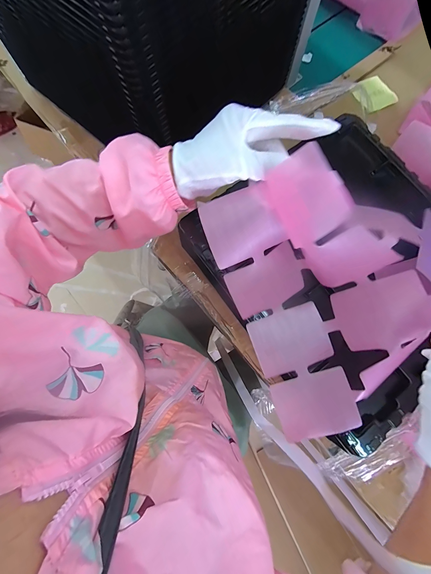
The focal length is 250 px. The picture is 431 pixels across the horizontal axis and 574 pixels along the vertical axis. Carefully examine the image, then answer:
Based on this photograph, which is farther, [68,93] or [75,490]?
[68,93]

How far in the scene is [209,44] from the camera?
0.997ft

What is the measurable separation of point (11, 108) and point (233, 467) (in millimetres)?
1874

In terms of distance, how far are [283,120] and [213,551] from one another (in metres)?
0.337

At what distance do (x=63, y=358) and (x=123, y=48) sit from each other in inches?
10.92

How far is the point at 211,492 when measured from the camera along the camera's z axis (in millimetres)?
203

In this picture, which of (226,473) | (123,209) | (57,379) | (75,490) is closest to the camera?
(75,490)

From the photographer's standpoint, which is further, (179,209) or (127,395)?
(179,209)

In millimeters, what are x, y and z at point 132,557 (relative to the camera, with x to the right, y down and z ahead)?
(-51, 167, 154)

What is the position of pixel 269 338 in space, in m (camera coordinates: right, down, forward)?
(0.068, 0.065, 0.318)

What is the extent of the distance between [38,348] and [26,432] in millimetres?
73

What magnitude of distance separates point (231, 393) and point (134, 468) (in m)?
0.377

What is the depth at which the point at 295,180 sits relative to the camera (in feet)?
0.752

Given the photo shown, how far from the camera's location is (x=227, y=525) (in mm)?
189

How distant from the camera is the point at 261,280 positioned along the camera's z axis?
30.8 cm

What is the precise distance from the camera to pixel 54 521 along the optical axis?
0.130 meters

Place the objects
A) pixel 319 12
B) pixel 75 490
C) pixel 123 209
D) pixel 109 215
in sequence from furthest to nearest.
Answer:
1. pixel 319 12
2. pixel 109 215
3. pixel 123 209
4. pixel 75 490

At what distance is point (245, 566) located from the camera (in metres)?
0.172

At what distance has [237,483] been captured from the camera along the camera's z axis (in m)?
0.219

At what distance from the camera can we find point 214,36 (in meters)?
0.299

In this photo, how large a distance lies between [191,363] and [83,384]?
253 mm

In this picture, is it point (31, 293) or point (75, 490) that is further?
point (31, 293)

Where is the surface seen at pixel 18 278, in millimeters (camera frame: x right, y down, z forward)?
(-173, -8, 221)
